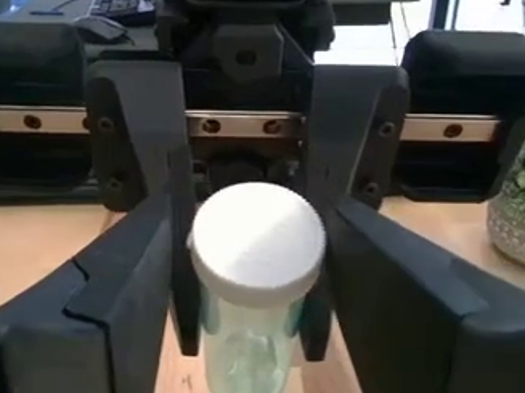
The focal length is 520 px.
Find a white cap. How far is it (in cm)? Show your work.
Position in the image: (256, 233)
Endpoints: (257, 183), (257, 307)
Apparent span = 307 − 183 = 124 px
Real span ≈ 2.6 cm
Depth = focal length × real span ÷ apparent span = 520 × 2.6 ÷ 124 = 10.9 cm
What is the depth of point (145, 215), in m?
0.093
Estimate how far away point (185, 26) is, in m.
0.175
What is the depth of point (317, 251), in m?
0.102
